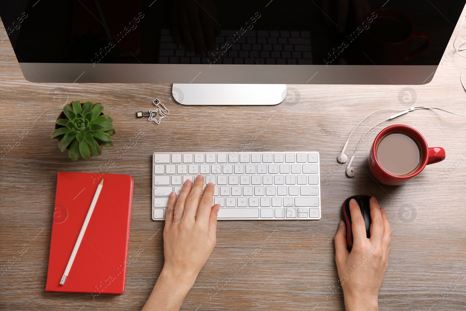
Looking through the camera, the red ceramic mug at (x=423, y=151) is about 0.617 m away.
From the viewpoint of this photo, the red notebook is 0.637 m away.
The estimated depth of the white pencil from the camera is 0.633 m.
